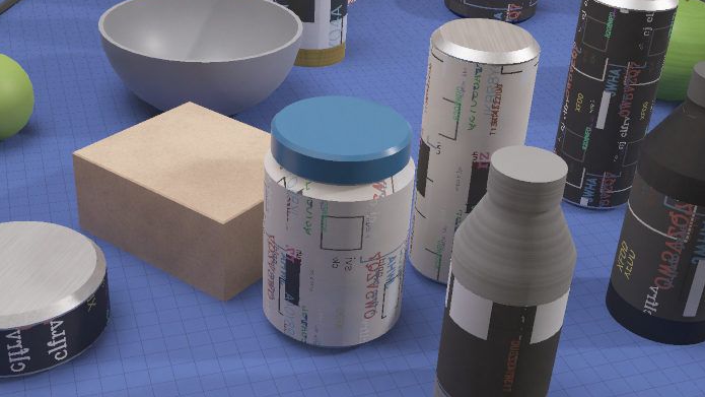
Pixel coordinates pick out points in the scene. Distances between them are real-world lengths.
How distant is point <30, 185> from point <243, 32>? 21.8 centimeters
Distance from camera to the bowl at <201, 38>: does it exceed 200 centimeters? no
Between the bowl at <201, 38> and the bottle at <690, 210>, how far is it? 41.3 centimeters
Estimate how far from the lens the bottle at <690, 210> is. 44.7 centimeters
